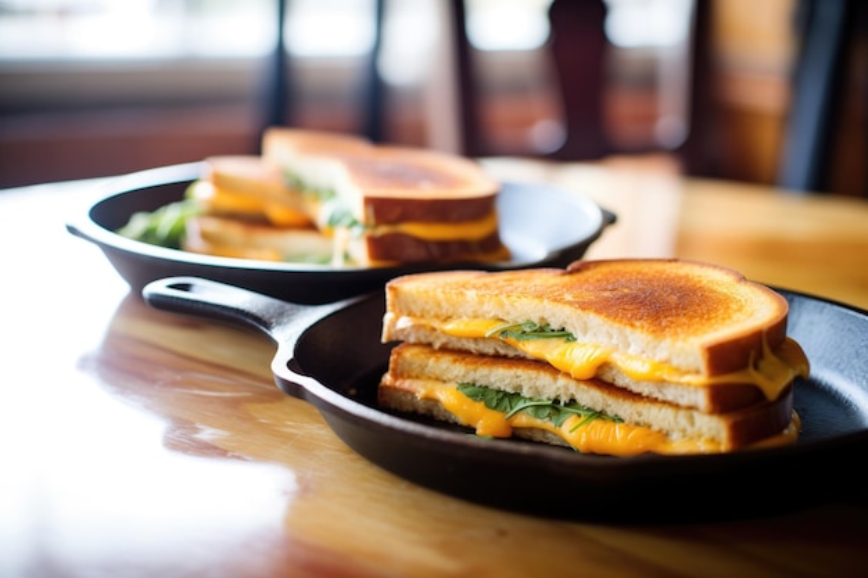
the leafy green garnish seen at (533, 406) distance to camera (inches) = 17
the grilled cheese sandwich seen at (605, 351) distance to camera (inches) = 17
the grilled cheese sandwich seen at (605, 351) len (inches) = 5
